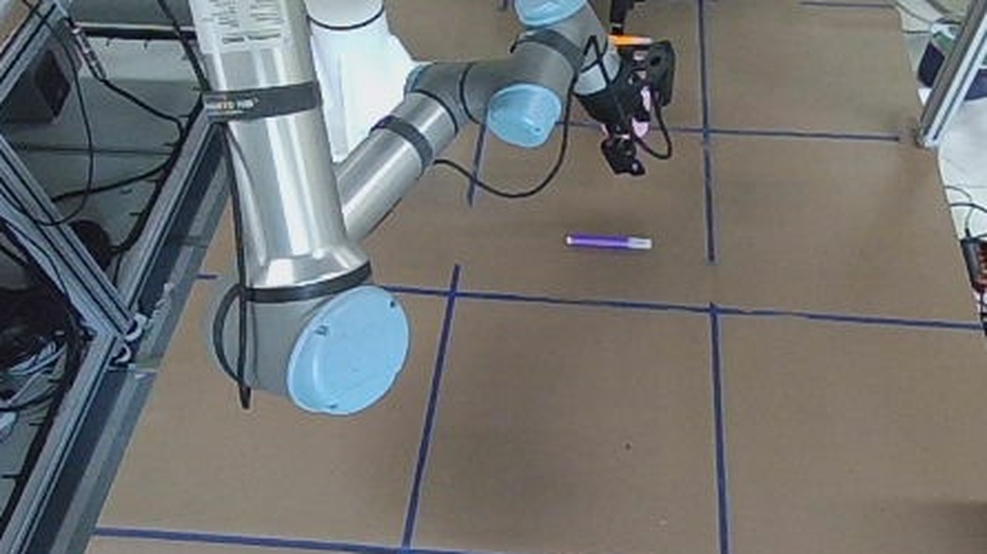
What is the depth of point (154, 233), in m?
2.29
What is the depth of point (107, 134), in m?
2.53
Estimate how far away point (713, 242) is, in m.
1.32
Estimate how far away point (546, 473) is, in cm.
108.5
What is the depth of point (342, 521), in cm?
104.7
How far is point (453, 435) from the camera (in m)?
1.12
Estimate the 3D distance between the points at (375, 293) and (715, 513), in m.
0.57
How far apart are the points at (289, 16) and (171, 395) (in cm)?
70.6
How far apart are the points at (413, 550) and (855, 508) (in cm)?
57.1
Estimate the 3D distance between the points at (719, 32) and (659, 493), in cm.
100.7
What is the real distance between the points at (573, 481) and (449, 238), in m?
0.47
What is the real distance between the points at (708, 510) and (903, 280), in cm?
51.2
